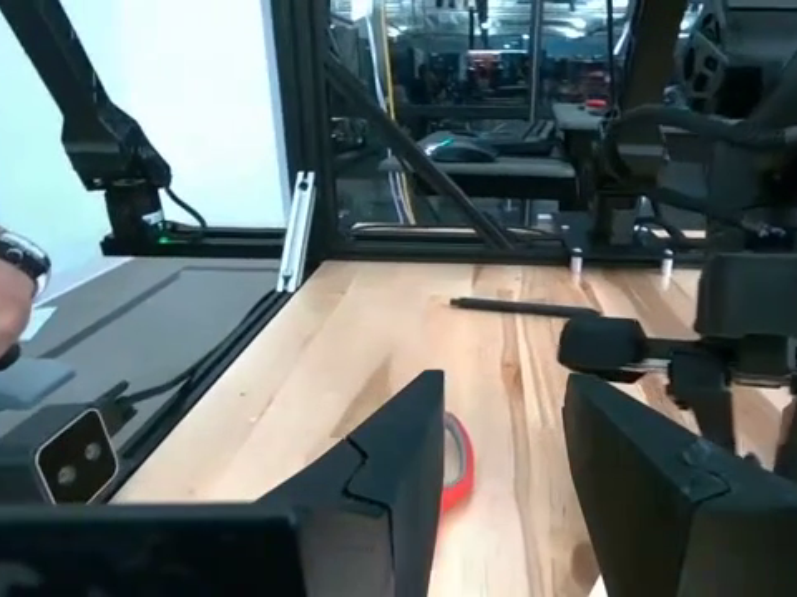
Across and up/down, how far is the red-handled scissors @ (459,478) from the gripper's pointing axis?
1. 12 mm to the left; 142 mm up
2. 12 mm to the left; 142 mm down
2
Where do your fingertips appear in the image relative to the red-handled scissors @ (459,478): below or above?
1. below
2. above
2
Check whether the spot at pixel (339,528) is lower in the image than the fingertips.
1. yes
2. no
1
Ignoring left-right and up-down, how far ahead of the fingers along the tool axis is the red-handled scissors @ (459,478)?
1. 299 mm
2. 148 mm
2
